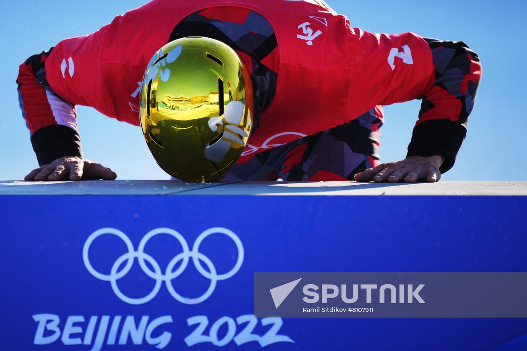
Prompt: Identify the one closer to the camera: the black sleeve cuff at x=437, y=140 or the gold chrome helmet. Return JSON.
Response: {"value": "gold chrome helmet"}

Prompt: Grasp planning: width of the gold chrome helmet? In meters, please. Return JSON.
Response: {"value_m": 0.21}

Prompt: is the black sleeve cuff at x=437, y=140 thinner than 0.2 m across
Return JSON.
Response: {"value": true}

